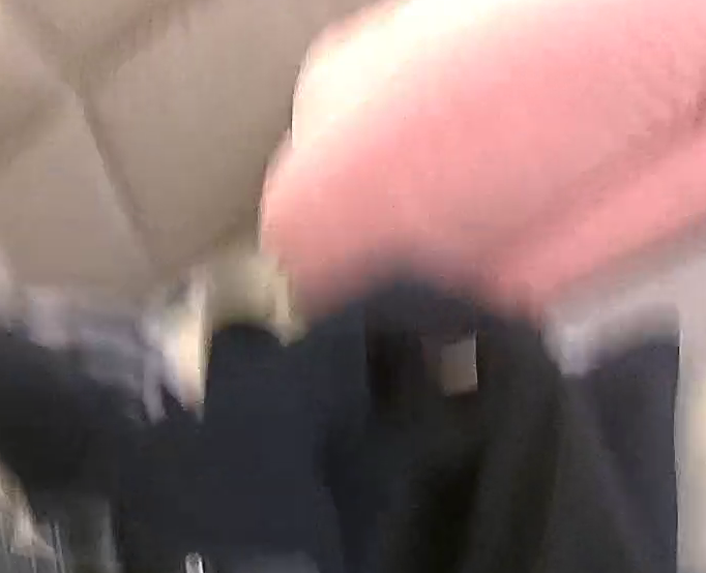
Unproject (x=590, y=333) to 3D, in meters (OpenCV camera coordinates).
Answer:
(0.144, 0.027, 0.453)

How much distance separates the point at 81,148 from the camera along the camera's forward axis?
1.02m

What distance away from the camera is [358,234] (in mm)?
453

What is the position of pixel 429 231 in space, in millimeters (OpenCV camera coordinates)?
(44, -33, 453)

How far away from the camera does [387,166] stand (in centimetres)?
43.5

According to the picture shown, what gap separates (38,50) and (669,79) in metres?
0.85

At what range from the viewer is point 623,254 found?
17.24 inches

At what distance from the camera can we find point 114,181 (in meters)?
1.04

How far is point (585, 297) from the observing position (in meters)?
0.46

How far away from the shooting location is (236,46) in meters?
0.95

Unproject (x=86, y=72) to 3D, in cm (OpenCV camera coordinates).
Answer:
(-36.6, -29.7, 97.5)

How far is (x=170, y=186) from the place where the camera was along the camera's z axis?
3.401 ft

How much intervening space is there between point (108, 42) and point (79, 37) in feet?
0.14

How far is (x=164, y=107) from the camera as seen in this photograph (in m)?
0.99

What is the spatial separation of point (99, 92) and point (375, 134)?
685 millimetres
